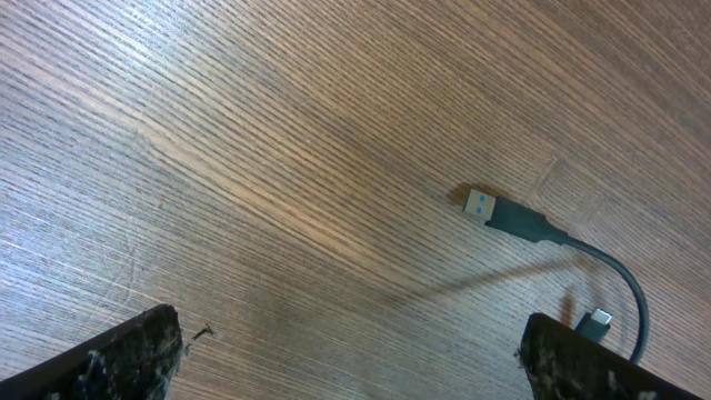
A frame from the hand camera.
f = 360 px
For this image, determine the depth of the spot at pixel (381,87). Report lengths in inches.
6.0 in.

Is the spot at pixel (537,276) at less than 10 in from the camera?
Yes.

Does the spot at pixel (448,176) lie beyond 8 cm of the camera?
Yes.

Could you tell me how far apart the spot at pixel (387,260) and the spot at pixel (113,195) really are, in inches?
4.8 in.

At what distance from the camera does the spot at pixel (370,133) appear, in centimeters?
15.8 cm.

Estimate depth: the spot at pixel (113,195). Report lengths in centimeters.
14.6 cm.

